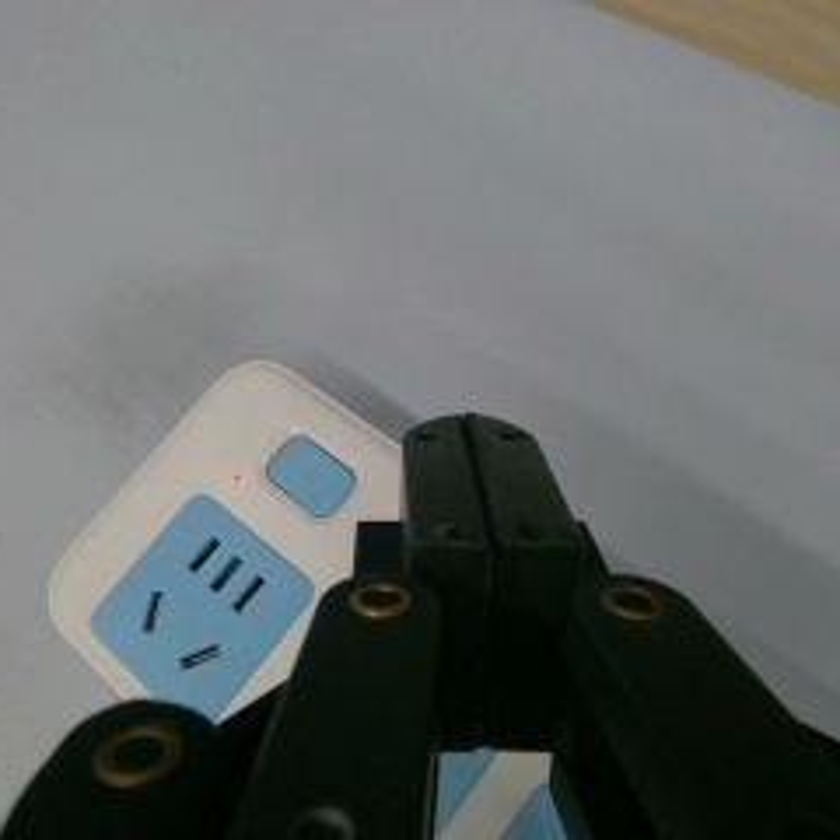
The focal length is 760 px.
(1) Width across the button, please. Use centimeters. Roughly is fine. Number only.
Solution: 1
